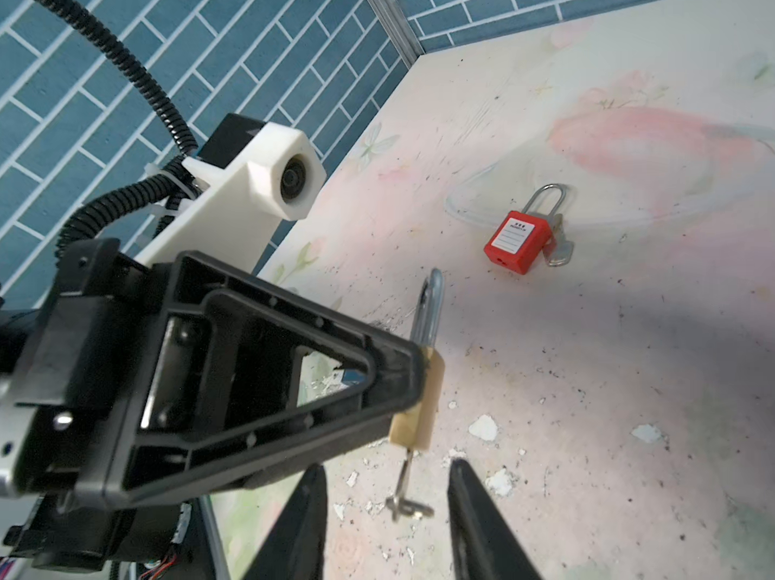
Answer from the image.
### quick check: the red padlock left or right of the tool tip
Right

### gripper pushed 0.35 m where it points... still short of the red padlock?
Nope

